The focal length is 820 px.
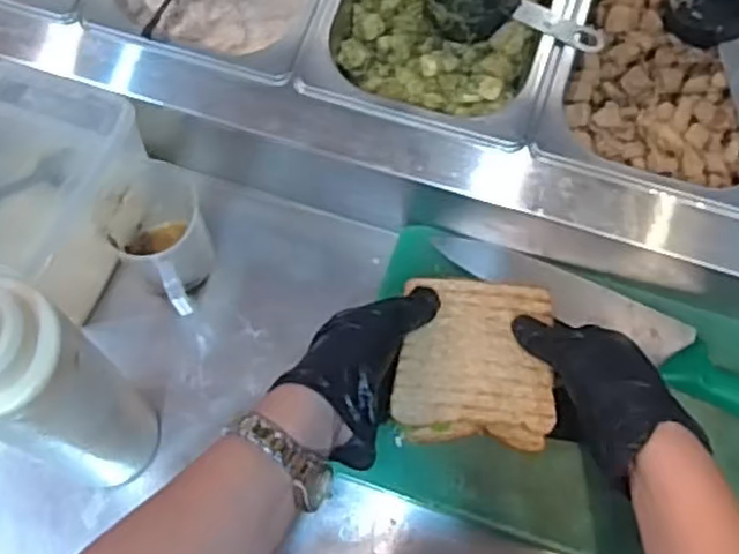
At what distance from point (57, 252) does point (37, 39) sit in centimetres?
17.6

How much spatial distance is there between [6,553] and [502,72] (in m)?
0.52

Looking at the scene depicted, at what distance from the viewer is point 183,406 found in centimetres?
63.2

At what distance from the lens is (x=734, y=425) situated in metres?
0.58

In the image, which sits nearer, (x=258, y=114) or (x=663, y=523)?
(x=663, y=523)

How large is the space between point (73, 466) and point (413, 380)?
10.57 inches

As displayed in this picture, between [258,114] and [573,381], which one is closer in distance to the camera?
[573,381]

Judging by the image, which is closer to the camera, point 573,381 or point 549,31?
point 573,381

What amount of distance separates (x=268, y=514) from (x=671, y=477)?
0.21 meters

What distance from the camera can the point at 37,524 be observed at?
23.82 inches

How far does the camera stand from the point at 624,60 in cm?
62.3

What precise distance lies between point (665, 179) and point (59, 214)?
16.95 inches

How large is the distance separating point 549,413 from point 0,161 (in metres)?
0.46

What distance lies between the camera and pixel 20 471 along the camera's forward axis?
0.61m

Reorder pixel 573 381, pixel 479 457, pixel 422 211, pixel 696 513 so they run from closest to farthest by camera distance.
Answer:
pixel 696 513
pixel 573 381
pixel 479 457
pixel 422 211

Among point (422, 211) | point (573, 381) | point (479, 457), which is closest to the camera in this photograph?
point (573, 381)

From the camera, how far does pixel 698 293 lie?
0.61 m

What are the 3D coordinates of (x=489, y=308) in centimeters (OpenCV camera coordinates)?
(8.1, 2.2, 56.2)

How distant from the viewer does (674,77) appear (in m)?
0.62

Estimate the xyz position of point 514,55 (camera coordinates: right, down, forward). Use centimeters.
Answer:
(11.1, -17.0, 63.6)

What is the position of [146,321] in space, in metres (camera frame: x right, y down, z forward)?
(-0.195, 0.039, 0.712)

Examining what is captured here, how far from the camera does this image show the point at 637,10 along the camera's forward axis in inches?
25.09

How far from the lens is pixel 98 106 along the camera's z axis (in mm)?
599
